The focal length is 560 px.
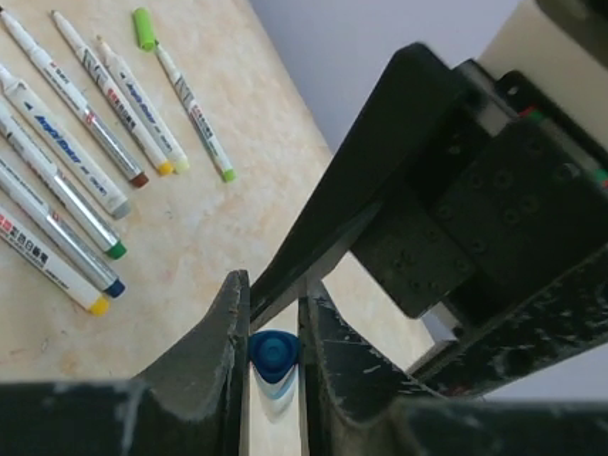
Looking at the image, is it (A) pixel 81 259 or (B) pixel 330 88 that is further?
(B) pixel 330 88

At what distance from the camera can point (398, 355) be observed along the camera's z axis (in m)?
0.591

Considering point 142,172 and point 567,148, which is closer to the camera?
point 567,148

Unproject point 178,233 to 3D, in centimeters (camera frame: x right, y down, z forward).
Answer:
(-8.4, 0.4, 36.5)

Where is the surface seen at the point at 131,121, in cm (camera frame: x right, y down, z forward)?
(-11.6, -7.2, 36.5)

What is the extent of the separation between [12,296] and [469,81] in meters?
0.206

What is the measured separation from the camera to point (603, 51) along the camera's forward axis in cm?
13.6

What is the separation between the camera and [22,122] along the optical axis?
11.40 inches

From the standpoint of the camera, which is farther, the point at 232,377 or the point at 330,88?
the point at 330,88

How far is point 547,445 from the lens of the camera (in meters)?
0.033

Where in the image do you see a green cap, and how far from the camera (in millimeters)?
[144, 29], 438 millimeters

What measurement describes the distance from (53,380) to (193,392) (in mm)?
196

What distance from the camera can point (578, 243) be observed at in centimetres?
14.9

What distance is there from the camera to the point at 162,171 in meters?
0.374

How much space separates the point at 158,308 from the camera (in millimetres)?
315

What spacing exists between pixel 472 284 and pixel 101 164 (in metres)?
0.238

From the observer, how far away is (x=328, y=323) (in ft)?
0.348

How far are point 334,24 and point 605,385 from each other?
576 mm
